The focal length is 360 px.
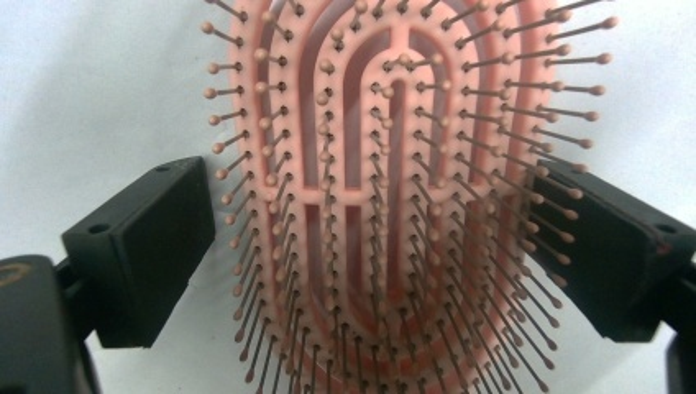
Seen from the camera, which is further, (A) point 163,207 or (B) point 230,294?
(B) point 230,294

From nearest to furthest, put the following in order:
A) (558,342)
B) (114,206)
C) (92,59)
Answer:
1. (114,206)
2. (92,59)
3. (558,342)

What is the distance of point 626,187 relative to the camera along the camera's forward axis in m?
0.10

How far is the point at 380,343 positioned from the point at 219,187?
0.174 ft

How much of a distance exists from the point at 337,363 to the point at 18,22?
0.10 m

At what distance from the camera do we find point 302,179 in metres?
0.08

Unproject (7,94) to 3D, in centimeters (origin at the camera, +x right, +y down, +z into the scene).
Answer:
(-7.9, -2.4, 8.3)

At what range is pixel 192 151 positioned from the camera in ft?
0.29

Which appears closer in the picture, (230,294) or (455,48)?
(455,48)

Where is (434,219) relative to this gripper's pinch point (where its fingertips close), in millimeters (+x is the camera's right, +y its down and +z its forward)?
(14, 9, -28)

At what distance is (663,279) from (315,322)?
0.216 feet

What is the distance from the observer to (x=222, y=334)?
0.342 ft

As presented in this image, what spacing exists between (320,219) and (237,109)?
0.094 feet

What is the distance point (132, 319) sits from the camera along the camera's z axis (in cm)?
5.8

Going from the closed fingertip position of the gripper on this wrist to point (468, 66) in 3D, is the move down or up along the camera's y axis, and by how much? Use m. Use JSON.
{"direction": "up", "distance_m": 0.021}

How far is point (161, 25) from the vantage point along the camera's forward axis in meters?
0.08

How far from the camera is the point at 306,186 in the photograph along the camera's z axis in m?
0.08

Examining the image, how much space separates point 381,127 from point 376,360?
0.177 ft

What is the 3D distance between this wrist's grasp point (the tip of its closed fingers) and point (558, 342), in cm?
7.9

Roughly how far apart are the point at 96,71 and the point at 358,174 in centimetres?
6.5

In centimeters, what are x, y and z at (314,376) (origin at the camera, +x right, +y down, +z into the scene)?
(-0.8, 4.2, 8.3)

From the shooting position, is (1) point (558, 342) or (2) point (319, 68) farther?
(1) point (558, 342)

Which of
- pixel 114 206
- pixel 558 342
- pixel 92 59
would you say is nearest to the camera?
pixel 114 206

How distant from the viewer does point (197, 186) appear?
0.08 metres

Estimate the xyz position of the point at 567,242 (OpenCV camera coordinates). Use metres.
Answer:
(0.044, 0.009, 0.071)

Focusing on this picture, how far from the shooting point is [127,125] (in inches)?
3.37

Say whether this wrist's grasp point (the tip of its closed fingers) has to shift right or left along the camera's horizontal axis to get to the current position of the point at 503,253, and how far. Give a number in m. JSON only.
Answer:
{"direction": "right", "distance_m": 0.031}
